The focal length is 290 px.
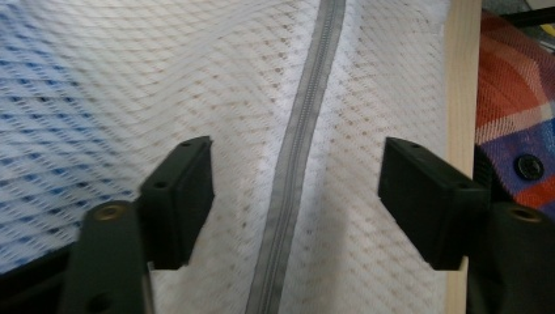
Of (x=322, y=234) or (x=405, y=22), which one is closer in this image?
(x=322, y=234)

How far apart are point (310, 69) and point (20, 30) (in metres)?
0.13

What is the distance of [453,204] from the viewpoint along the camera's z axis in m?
0.07

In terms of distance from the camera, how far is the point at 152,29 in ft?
0.45

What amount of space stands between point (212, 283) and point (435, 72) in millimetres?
150

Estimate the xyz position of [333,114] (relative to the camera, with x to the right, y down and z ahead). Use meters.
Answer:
(0.026, -0.020, 0.132)

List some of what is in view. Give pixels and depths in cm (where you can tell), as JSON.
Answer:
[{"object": "plaid sleeve", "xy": [516, 84], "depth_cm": 16.4}, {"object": "white mesh bag", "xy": [367, 98]}, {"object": "grey zipper", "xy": [297, 157], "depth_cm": 12.5}, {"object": "dark snap button", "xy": [528, 165], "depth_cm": 14.8}]

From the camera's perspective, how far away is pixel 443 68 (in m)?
0.15

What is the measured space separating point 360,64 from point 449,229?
0.10 meters

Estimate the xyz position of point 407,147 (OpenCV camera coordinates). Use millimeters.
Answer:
(43, -3, 94)

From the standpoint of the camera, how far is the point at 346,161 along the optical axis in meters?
0.13

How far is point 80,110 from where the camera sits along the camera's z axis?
119mm

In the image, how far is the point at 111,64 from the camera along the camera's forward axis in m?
0.13

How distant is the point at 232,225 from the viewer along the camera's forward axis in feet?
0.38

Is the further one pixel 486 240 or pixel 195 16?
pixel 195 16

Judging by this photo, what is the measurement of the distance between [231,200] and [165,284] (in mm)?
38

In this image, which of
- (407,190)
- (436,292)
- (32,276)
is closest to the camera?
(32,276)

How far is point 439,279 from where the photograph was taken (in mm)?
120
